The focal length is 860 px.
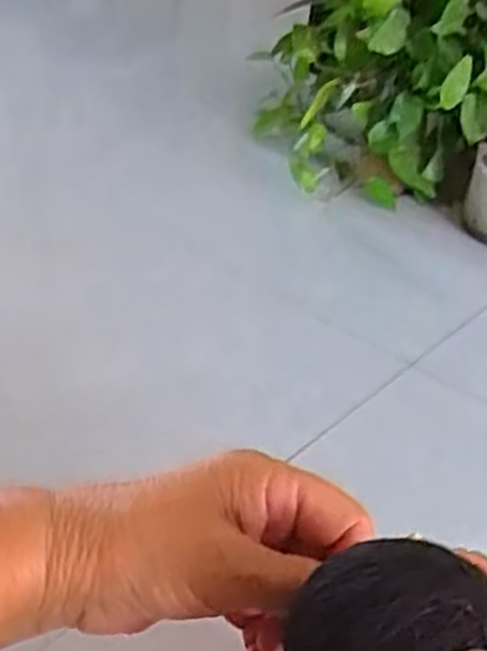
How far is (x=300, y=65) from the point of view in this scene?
185.4 cm

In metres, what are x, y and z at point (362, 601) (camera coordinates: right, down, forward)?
(0.034, 0.078, 0.240)

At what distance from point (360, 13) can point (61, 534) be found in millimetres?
1515

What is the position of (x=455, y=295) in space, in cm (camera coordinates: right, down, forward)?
(31.9, -3.5, 142.0)

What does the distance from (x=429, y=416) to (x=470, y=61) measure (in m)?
0.653

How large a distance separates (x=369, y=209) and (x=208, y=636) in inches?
38.90

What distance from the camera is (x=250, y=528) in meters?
0.308

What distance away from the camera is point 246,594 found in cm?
28.7

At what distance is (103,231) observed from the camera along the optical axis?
2.064 metres

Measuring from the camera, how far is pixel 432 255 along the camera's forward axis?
59.05 inches

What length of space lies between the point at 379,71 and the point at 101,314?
71.7 centimetres

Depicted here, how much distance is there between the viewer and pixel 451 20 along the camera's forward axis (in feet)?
5.264

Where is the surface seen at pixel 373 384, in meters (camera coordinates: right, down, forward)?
(0.188, 0.094, 1.321)

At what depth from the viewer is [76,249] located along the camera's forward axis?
2089 mm

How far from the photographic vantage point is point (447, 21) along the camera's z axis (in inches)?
62.82

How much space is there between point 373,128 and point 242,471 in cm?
138.9

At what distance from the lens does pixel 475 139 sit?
1639 mm
